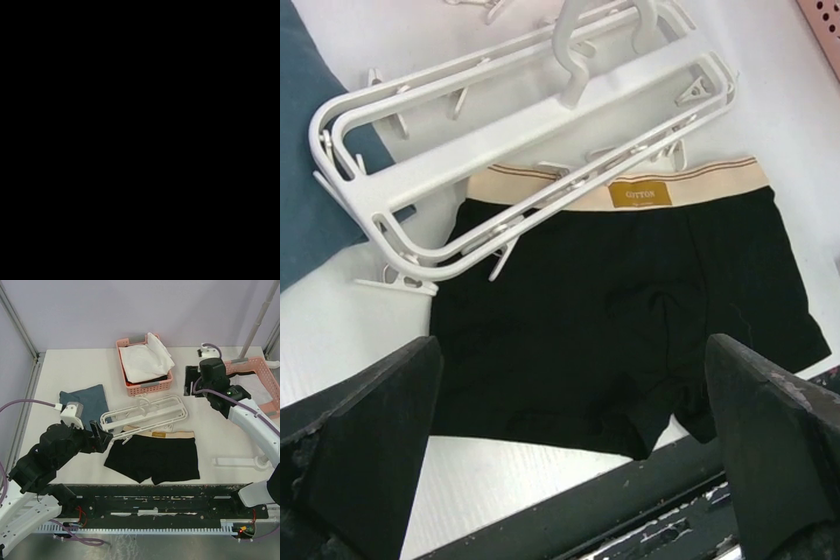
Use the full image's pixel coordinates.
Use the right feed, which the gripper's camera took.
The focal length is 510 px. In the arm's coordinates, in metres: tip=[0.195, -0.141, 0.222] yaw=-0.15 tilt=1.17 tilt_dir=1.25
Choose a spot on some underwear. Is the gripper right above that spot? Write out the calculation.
Underwear: at (624, 303)
Where the gripper would land: (459, 382)
Gap right in the picture ~ 0.124 m
Gap up in the picture ~ 0.063 m
Picture right, in the arm's axes = (cos(yaw), sin(yaw)) = (cos(-0.15), sin(-0.15)) = (0.989, -0.149)
Picture up, in the arm's axes = (-sin(yaw), cos(yaw)) = (0.149, 0.989)
Move = gap right * picture right + gap up * picture up = 0.124 * (0.989, -0.149) + 0.063 * (0.149, 0.989) = (0.132, 0.044) m
New position = tip + move = (0.195, -0.141) + (0.132, 0.044) = (0.327, -0.097) m
Length of the move = sqrt(0.132**2 + 0.044**2) = 0.139 m
Lined up (within 0.02 m)? 0.139 >= 0.02, so no
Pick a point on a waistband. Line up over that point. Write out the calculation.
Waistband: at (707, 178)
Where the gripper would land: (459, 382)
Gap right in the picture ~ 0.214 m
Gap up in the picture ~ 0.188 m
Picture right, in the arm's axes = (cos(yaw), sin(yaw)) = (cos(-0.15), sin(-0.15)) = (0.989, -0.149)
Picture up, in the arm's axes = (-sin(yaw), cos(yaw)) = (0.149, 0.989)
Move = gap right * picture right + gap up * picture up = 0.214 * (0.989, -0.149) + 0.188 * (0.149, 0.989) = (0.240, 0.154) m
New position = tip + move = (0.195, -0.141) + (0.240, 0.154) = (0.435, 0.013) m
Length of the move = sqrt(0.240**2 + 0.154**2) = 0.285 m
Lined up already (within 0.02 m)? 0.285 >= 0.02, so no
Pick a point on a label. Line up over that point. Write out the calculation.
Label: at (642, 194)
Where the gripper would land: (459, 382)
Gap right in the picture ~ 0.146 m
Gap up in the picture ~ 0.161 m
Picture right, in the arm's axes = (cos(yaw), sin(yaw)) = (cos(-0.15), sin(-0.15)) = (0.989, -0.149)
Picture up, in the arm's axes = (-sin(yaw), cos(yaw)) = (0.149, 0.989)
Move = gap right * picture right + gap up * picture up = 0.146 * (0.989, -0.149) + 0.161 * (0.149, 0.989) = (0.168, 0.137) m
New position = tip + move = (0.195, -0.141) + (0.168, 0.137) = (0.363, -0.004) m
Length of the move = sqrt(0.168**2 + 0.137**2) = 0.217 m
Lined up already (within 0.02 m)? 0.217 >= 0.02, so no
